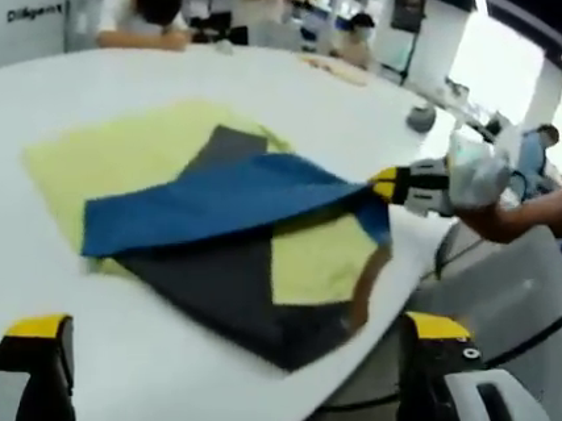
real distance pixel column 379, row 240 to the yellow template at column 117, row 151 (cm) = 36.0
the yellow template at column 117, row 151 depth (cm) = 32.2
distance camera to pixel column 379, row 240 (cm) = 33.6
